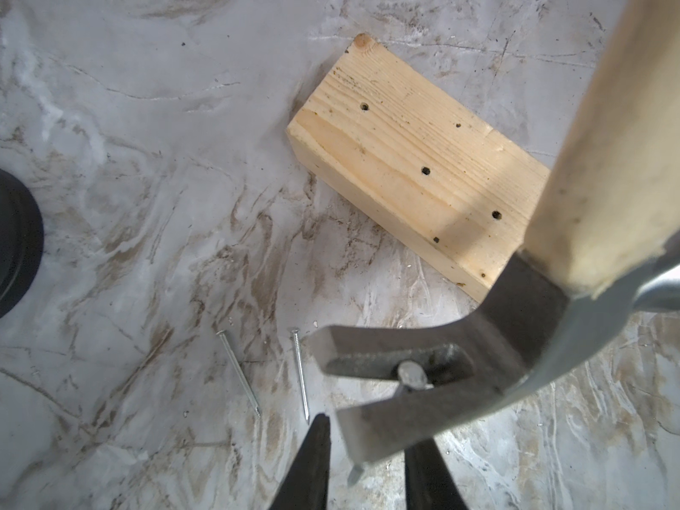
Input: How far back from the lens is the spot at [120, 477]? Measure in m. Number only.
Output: 0.191
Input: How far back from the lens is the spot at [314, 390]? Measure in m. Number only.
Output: 0.191
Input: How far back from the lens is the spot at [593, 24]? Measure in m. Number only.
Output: 0.216
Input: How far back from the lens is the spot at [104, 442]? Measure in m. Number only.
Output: 0.195
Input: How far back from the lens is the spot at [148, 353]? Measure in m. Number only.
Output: 0.201
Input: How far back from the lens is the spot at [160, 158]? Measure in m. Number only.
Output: 0.220
